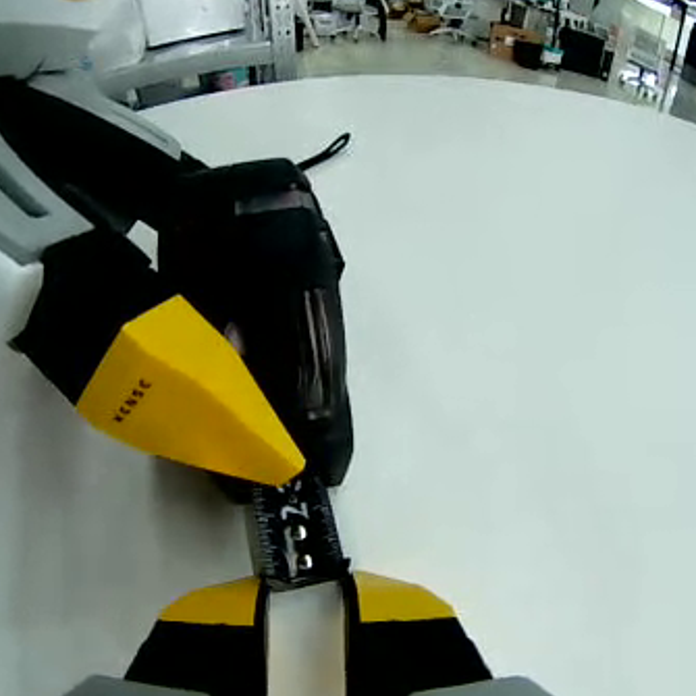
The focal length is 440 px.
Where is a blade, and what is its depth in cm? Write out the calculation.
Position in the image: (291, 532)
Edges: (250, 543), (335, 522)
Size in the image = sqrt((335 - 250)**2 + (543 - 522)**2) = 88 px
Physical size ~ 2.5 cm
Depth = focal length * physical size / size in the image = 440 * 2.5 / 88 = 12.5 cm
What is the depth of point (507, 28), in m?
3.02
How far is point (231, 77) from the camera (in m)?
1.10
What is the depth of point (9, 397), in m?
0.17
